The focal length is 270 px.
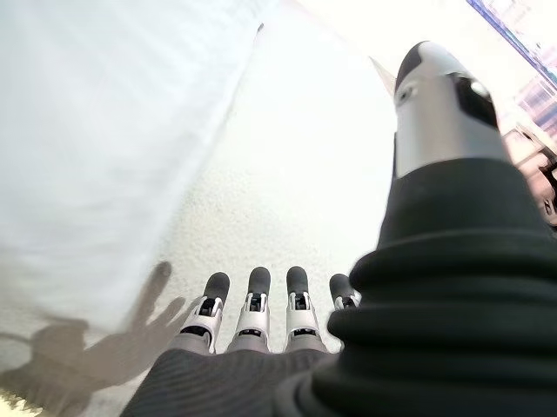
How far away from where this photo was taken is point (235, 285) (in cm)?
28.3

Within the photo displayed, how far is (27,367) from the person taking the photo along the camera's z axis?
0.243m
